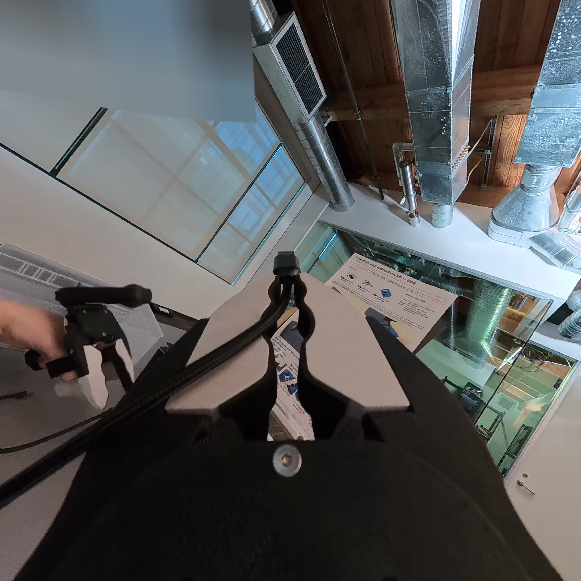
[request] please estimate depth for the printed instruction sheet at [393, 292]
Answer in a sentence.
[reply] Along the camera's viewing axis, the printed instruction sheet at [393, 292] is 0.59 metres out.
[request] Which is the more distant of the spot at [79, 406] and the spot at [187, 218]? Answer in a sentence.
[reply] Checking the spot at [79, 406] against the spot at [187, 218], the farther from the camera turns out to be the spot at [187, 218].
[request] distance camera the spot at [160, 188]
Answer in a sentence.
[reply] From the lens, the spot at [160, 188] is about 2.67 metres away.
